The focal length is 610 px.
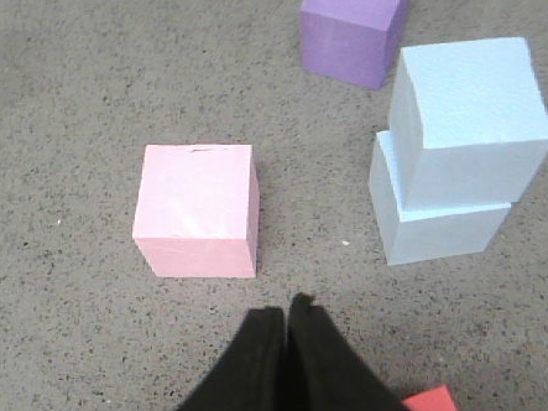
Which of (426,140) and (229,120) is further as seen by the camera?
(229,120)

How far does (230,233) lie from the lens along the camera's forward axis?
32.2 cm

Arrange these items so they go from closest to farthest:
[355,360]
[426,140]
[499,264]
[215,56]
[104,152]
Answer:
1. [355,360]
2. [426,140]
3. [499,264]
4. [104,152]
5. [215,56]

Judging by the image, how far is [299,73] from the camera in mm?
447

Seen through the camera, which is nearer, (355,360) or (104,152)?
(355,360)

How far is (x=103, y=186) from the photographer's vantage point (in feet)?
1.352

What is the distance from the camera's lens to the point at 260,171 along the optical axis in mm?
410

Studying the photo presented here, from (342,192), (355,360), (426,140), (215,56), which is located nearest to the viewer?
(355,360)

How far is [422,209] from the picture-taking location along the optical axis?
317 millimetres

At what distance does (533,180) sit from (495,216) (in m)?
0.085

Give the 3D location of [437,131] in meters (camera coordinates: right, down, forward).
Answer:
(0.072, -0.033, 0.268)

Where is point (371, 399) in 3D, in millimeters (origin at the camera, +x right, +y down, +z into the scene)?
(13, 26, 82)

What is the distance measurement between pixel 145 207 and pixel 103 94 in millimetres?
153

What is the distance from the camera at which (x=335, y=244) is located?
38.0 centimetres

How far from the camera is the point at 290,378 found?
109 millimetres

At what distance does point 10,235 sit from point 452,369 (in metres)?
0.287

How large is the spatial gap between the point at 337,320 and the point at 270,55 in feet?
0.689

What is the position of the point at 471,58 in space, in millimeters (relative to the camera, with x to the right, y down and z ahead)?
(93, -69, 286)

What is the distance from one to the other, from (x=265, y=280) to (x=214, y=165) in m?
0.080

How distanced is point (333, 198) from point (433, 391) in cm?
15.1

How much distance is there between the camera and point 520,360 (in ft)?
1.113

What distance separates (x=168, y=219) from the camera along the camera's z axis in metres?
0.328

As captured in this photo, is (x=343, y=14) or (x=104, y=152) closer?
(x=343, y=14)
